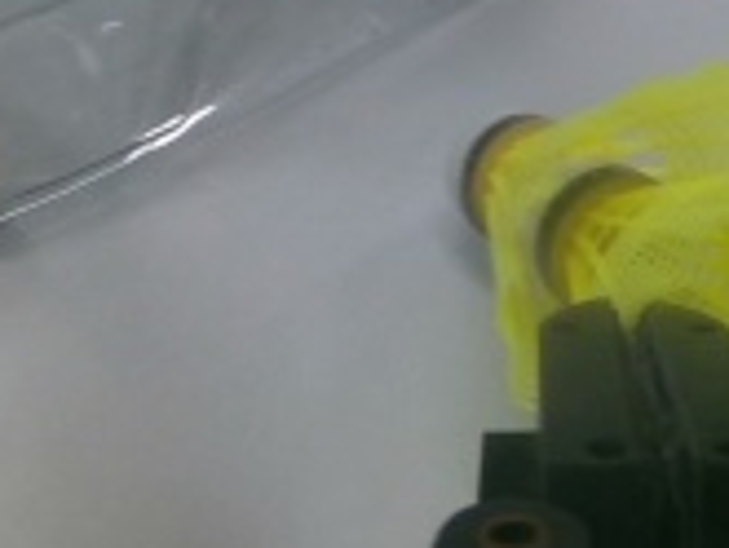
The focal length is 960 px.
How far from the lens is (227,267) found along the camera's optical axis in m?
0.22

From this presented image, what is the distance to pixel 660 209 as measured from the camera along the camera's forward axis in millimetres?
121

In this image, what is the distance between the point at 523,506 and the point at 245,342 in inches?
5.23

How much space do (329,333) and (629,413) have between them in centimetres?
11.8

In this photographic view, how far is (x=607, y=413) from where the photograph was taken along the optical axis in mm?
81

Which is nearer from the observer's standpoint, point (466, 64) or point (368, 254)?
point (368, 254)

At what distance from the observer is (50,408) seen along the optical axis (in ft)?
0.66

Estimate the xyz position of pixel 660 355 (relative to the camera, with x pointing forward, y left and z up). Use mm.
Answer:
(90, -29, -8)

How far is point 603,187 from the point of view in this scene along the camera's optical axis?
0.427 ft

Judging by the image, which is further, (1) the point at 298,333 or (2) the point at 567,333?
(1) the point at 298,333

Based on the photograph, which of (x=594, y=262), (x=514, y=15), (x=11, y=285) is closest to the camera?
(x=594, y=262)

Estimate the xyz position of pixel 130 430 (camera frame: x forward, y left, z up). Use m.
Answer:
(0.192, 0.043, -0.030)

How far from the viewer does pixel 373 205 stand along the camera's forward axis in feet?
0.73

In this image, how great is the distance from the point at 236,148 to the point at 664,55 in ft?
0.36

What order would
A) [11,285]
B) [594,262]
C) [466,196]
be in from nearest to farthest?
[594,262] < [466,196] < [11,285]

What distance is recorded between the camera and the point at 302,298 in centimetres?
20.5

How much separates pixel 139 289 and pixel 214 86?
7.8cm

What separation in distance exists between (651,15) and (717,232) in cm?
14.2

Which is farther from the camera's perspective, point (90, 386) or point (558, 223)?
point (90, 386)

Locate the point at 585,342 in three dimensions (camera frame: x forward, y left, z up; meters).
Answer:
(0.095, -0.023, -0.007)

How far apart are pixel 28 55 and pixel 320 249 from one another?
148 millimetres

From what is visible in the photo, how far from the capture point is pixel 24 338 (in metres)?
0.22

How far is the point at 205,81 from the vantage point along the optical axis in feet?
0.92
